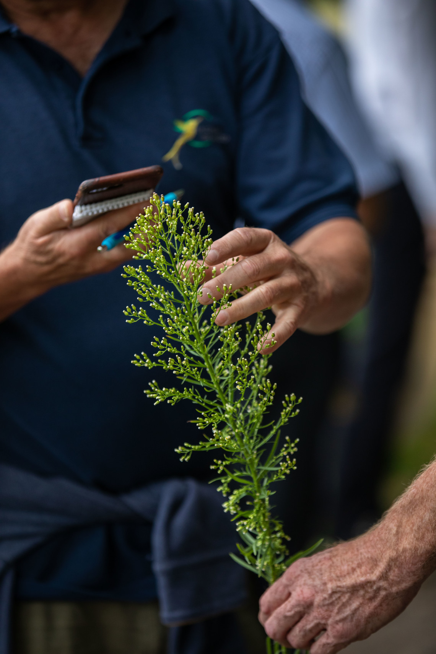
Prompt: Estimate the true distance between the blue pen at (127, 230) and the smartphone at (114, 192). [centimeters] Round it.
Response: 13 centimeters

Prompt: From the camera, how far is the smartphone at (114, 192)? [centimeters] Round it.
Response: 106 centimeters

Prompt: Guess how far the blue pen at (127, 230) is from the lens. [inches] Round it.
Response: 47 inches

